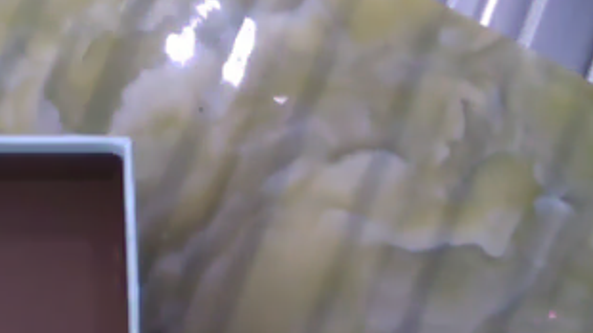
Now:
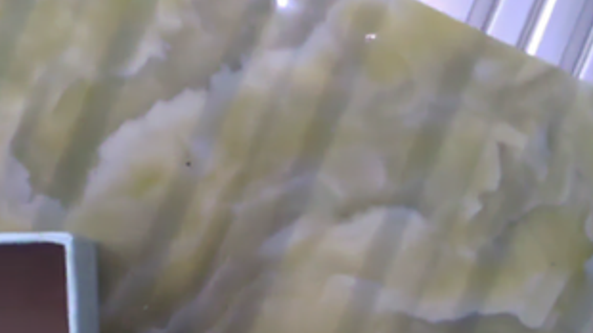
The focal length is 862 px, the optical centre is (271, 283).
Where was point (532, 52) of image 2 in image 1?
[485, 23]
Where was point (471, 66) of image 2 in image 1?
[437, 33]
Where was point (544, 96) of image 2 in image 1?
[496, 60]
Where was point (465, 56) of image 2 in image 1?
[431, 24]
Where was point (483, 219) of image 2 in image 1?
[450, 163]
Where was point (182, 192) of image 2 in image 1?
[195, 134]
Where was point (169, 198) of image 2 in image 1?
[184, 138]
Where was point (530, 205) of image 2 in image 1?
[489, 152]
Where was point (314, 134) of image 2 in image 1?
[308, 87]
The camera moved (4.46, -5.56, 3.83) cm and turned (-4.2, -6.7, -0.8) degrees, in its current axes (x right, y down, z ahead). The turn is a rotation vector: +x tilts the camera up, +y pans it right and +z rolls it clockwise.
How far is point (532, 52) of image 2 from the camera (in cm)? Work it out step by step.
In image 1: (485, 23)
Lens distortion: small
With the camera's turn undone = (485, 23) rotated by (4.2, 6.7, 0.8) degrees = (607, -55)
Shift in y = -55 - 52 = -107 px
Pixels from centre = -55 - 283 = -338 px
Depth = (focal length * move down - pixels from centre * move ahead) / shift = (862 * (-5.56) - (-338) * 3.83) / (-107) = (-4792.72 - (-1294.54)) / (-107) = -3498.18 / (-107) = 32.7 cm
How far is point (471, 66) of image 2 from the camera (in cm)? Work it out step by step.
In image 1: (437, 33)
Lens distortion: small
With the camera's turn undone = (437, 33) rotated by (4.2, 6.7, 0.8) degrees = (554, -43)
Shift in y = -43 - 66 = -109 px
Pixels from centre = -43 - 283 = -326 px
Depth = (focal length * move down - pixels from centre * move ahead) / shift = (862 * (-5.56) - (-326) * 3.83) / (-109) = (-4792.72 - (-1248.58)) / (-109) = -3544.14 / (-109) = 32.5 cm
